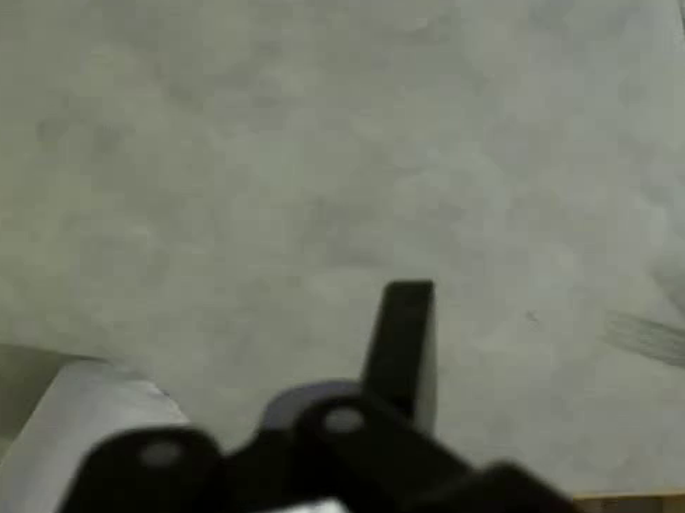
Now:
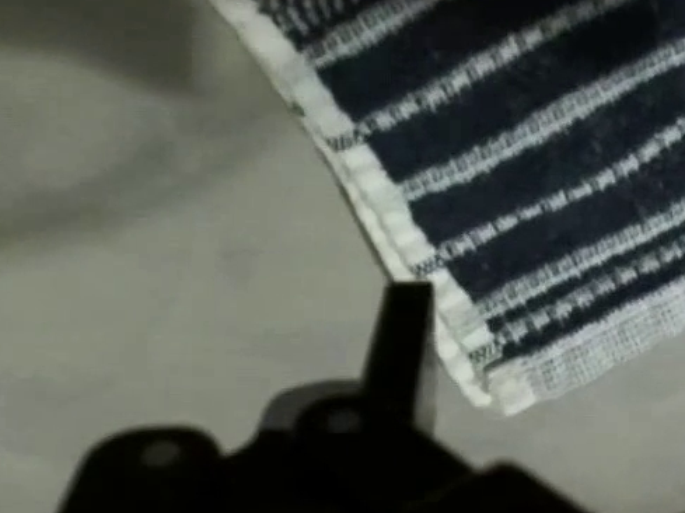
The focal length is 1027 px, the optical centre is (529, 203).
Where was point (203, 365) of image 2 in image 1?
[589, 139]
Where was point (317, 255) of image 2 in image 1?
[665, 102]
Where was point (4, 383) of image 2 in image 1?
[502, 116]
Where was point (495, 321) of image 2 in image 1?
out of view
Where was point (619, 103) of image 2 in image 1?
out of view
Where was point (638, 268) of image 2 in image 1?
out of view
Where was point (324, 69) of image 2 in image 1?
out of view
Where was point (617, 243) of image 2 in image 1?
out of view
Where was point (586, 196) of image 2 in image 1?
out of view
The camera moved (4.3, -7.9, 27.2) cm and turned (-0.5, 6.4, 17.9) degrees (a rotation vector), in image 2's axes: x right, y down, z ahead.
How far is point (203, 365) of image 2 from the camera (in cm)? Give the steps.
Match in image 1: (589, 139)
Lens distortion: small
With the camera's turn undone = (589, 139) rotated by (0.5, -6.4, -17.9) degrees = (452, 133)
Disparity in x = 452 - 203 = 249 px
Pixels from centre = 452 - 529 = -77 px
Depth = (focal length * move right - pixels from centre * move ahead) / disparity = (1027 * 4.3 - (-77) * 27.2) / 249 = (4416.1 - (-2094.4)) / 249 = 6510.5 / 249 = 26.1 cm
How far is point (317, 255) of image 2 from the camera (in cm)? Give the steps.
Match in image 1: (665, 102)
Lens distortion: small
With the camera's turn undone = (665, 102) rotated by (0.5, -6.4, -17.9) degrees = (513, 75)
Disparity in x = 513 - 317 = 196 px
Pixels from centre = 513 - 529 = -16 px
Depth = (focal length * move right - pixels from centre * move ahead) / disparity = (1027 * 4.3 - (-16) * 27.2) / 196 = (4416.1 - (-435.2)) / 196 = 4851.3 / 196 = 24.8 cm
